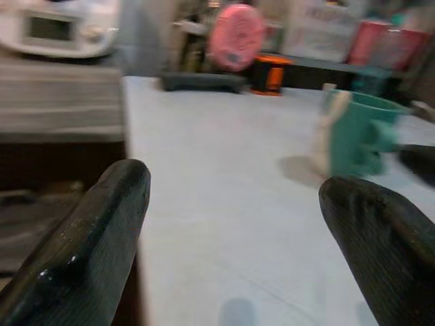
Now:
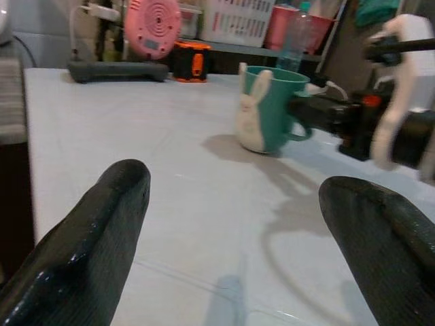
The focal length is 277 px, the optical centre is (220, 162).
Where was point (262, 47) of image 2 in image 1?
[344, 62]
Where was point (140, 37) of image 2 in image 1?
[223, 51]
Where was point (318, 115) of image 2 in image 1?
moved
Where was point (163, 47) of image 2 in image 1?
[244, 60]
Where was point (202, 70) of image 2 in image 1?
[279, 84]
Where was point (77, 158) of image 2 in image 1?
[163, 160]
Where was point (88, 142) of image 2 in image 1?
[172, 146]
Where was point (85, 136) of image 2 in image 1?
[170, 141]
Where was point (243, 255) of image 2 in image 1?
[315, 276]
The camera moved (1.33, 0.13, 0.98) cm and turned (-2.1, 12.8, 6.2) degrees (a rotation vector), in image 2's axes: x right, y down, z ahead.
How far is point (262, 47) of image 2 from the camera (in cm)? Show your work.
Same point in image 1: (344, 62)
Lens distortion: small
Without the rotation = (344, 62) rotated by (2.1, -12.8, -6.2) degrees = (266, 48)
Shift in x = 266 − 262 = 4 px, too small to triangulate
Depth ≈ 88.7 cm
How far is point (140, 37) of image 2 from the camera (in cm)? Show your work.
Same point in image 1: (223, 51)
Lens distortion: small
Without the rotation = (223, 51) rotated by (2.1, -12.8, -6.2) degrees = (147, 39)
Shift in x = 147 − 140 = 7 px, too small to triangulate
Depth ≈ 61.1 cm
